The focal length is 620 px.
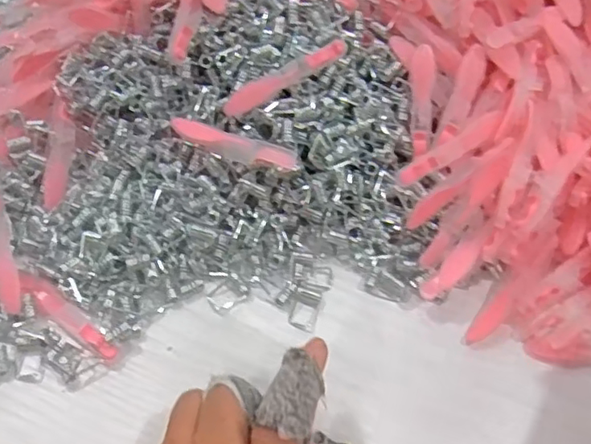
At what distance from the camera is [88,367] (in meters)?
0.323

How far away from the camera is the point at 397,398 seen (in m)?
0.325

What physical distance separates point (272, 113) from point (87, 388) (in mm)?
183

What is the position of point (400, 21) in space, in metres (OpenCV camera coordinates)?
(0.067, -0.128, 0.393)

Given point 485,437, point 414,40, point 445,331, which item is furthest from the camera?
point 414,40

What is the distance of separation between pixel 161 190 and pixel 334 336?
13.1cm

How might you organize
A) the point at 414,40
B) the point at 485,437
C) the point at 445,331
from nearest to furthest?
the point at 485,437
the point at 445,331
the point at 414,40

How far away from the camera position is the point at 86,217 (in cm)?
36.1

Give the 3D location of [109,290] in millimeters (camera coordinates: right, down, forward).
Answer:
(-102, 38, 339)

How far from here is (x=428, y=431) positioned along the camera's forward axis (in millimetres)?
317

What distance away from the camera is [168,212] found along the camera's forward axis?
0.354 metres

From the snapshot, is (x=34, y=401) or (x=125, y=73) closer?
(x=34, y=401)

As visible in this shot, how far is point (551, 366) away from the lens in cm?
33.5

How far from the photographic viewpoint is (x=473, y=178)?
13.86 inches

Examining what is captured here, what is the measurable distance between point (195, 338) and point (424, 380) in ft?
0.415

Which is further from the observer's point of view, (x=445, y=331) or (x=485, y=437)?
(x=445, y=331)

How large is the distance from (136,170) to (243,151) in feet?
0.232

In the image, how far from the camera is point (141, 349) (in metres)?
0.331

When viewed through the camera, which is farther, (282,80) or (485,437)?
(282,80)

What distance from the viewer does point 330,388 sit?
1.063 ft

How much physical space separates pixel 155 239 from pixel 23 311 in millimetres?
79

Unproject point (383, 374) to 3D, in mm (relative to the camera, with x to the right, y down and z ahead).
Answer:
(48, 82, 331)
